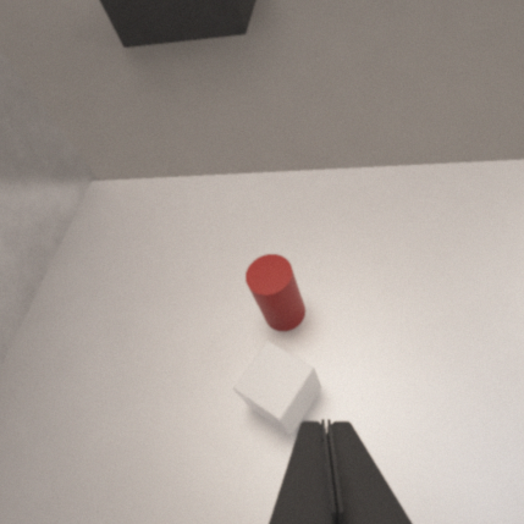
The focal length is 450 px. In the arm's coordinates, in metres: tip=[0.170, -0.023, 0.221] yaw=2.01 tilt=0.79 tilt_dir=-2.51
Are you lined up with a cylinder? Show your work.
Cylinder: pixel (276, 292)
Where the gripper would land if lowered straight down: (364, 516)
Error right in the image ≈ -0.056 m
Error up in the image ≈ 0.153 m
Image right, in the arm's axes = (cos(yaw), sin(yaw)) = (cos(2.01), sin(2.01)) = (-0.425, 0.905)
Image up, in the arm's axes = (-sin(yaw), cos(yaw)) = (-0.905, -0.425)
Move = error right × image right + error up × image up = -0.056 × (-0.425, 0.905) + 0.153 × (-0.905, -0.425) = (-0.115, -0.116) m
Goal = tip + move = (0.170, -0.023) + (-0.115, -0.116) = (0.055, -0.139) m
Length of the move = √((-0.115)² + (-0.116)²) = 0.163 m
Lined up (within 0.02 m)? 0.163 ≥ 0.02, so no
